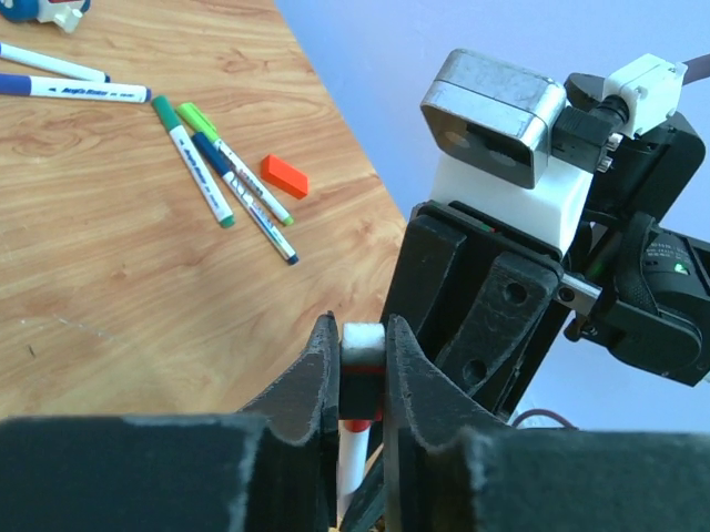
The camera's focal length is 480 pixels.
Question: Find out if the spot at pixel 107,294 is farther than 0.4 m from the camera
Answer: No.

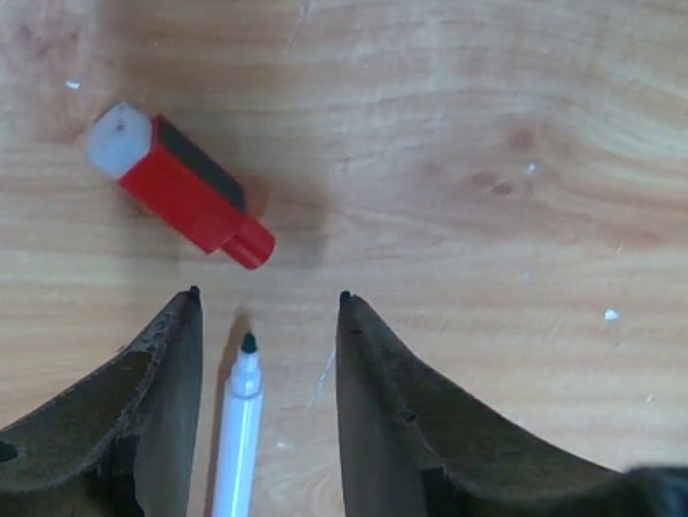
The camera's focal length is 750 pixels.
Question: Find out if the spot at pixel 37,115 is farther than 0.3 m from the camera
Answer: No.

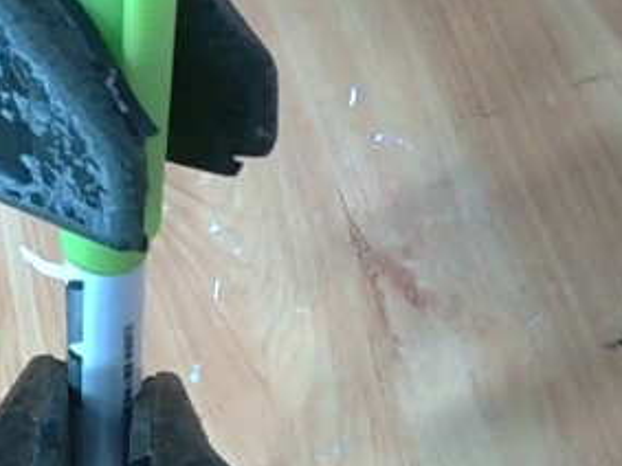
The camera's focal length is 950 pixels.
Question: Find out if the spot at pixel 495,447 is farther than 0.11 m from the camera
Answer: Yes.

